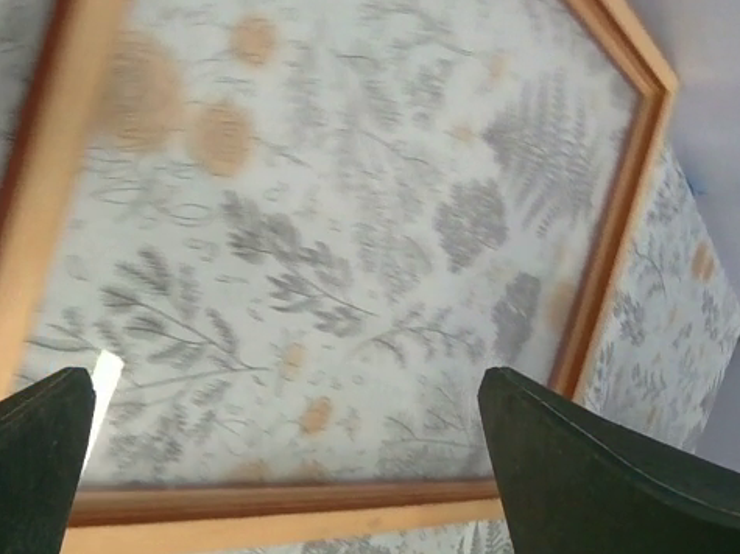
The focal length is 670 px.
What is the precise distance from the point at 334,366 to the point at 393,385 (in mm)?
52

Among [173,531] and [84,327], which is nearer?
[84,327]

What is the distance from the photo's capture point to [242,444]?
0.290 m

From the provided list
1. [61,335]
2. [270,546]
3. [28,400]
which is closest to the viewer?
[28,400]

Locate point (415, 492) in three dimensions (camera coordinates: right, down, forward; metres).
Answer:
(0.025, 0.126, 0.393)

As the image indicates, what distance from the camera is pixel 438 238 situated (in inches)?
14.43

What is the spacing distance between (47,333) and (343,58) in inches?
6.47

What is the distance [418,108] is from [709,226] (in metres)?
0.500

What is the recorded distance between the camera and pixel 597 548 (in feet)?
0.317

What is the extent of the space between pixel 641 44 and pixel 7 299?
425 mm

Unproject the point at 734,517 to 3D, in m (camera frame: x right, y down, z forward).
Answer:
(0.036, 0.024, 0.070)

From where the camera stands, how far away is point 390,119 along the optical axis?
12.45 inches

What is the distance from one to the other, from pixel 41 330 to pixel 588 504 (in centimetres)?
17.9

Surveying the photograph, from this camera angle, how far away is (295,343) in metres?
0.301

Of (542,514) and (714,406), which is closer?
(542,514)

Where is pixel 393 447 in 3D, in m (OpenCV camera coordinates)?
(0.012, 0.096, 0.377)

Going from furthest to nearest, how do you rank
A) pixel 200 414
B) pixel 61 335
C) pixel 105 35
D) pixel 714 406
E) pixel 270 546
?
pixel 714 406, pixel 270 546, pixel 200 414, pixel 61 335, pixel 105 35

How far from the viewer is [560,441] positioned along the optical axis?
109 millimetres

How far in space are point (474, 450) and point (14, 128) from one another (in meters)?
0.349

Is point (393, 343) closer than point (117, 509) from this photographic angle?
No

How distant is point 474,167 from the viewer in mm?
377

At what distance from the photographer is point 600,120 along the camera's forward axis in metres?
0.477

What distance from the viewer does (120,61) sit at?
0.698ft
